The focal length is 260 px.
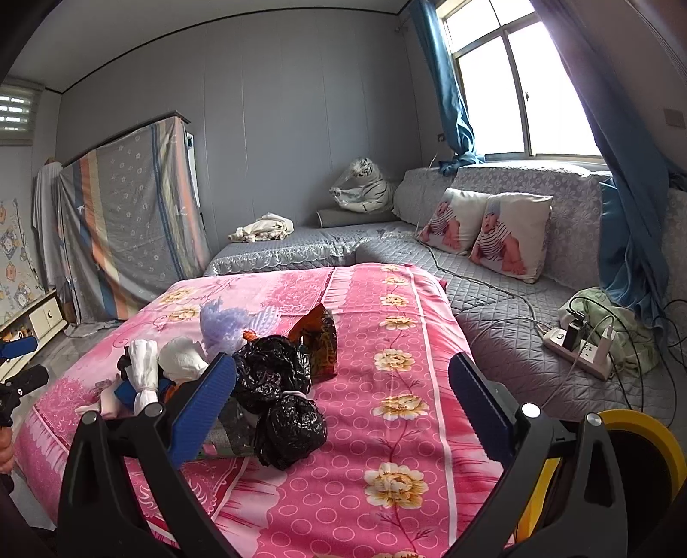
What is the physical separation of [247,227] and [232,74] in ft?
5.47

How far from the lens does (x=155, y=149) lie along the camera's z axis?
1.52 meters

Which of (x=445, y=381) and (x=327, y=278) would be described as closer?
(x=445, y=381)

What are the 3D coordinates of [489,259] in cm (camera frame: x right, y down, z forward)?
(62.7, -8.3, 101.2)

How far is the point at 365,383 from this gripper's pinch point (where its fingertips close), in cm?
18.0

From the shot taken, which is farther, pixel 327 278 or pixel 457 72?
pixel 457 72

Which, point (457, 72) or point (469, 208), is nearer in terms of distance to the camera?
point (469, 208)

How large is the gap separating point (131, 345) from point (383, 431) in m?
0.33

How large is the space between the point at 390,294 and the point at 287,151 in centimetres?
223.3

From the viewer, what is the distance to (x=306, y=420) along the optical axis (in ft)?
0.65

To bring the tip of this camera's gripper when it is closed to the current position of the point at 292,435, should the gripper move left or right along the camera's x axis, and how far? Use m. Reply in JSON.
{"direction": "left", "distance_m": 0.043}

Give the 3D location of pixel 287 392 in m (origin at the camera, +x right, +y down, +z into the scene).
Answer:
(-0.054, 0.109, 0.233)

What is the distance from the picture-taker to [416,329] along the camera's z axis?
1.244 ft

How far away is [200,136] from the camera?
2.00 meters

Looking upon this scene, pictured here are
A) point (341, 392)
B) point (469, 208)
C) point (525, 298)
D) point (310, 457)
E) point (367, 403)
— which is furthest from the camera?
point (469, 208)

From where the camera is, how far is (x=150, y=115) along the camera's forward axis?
5.759 ft

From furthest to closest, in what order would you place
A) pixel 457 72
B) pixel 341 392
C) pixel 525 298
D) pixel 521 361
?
pixel 457 72
pixel 525 298
pixel 521 361
pixel 341 392

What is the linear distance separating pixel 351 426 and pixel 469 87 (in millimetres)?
2532

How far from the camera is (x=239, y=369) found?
0.743 feet

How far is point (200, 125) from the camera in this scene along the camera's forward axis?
1962mm

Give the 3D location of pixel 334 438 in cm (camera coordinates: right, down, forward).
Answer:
(-0.8, 14.5, 21.1)

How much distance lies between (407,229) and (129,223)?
226.9cm

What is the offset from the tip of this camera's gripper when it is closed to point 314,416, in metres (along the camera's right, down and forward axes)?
(-0.026, 0.083, 0.078)

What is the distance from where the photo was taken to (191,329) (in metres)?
0.45

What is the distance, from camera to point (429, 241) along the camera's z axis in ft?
4.62

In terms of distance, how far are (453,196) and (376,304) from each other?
1.19m

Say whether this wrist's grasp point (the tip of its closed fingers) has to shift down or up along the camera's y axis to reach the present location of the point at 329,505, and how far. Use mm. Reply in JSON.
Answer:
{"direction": "down", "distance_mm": 133}
